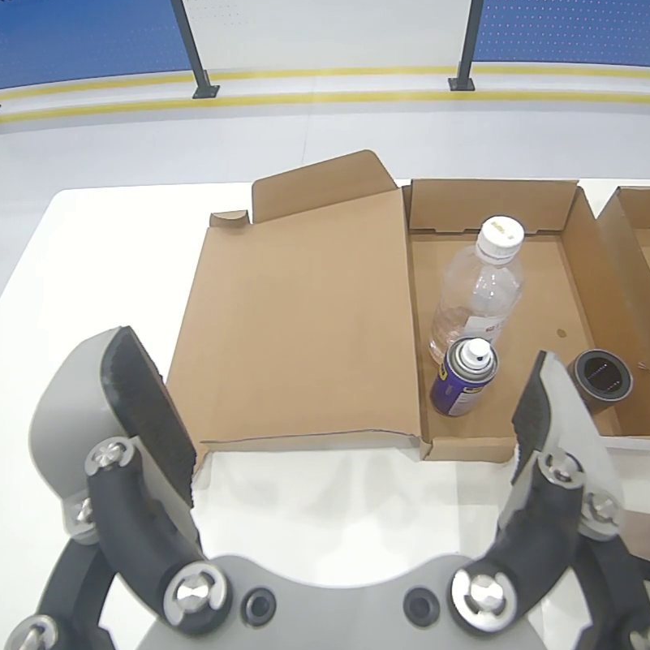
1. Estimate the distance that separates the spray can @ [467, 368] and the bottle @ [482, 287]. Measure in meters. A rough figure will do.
About 0.06 m.
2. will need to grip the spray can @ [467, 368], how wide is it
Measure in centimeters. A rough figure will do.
About 4 cm.
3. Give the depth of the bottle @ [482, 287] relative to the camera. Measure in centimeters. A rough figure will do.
About 30 cm.
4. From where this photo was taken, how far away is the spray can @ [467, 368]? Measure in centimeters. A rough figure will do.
About 31 cm.
